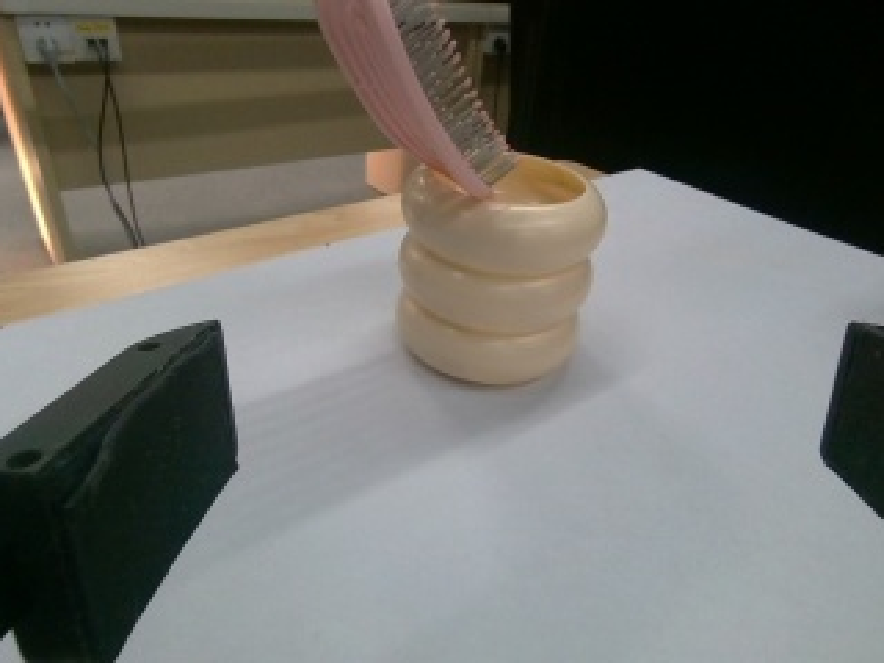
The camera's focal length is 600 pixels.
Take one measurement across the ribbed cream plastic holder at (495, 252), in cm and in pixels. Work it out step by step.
True size ≈ 9.5 cm
Edges: (401, 265), (589, 274)
Apparent size = sqrt((589 - 401)^2 + (274 - 265)^2) = 188 px
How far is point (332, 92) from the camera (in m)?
1.618
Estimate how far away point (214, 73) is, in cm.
140.8
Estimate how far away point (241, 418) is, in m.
0.285
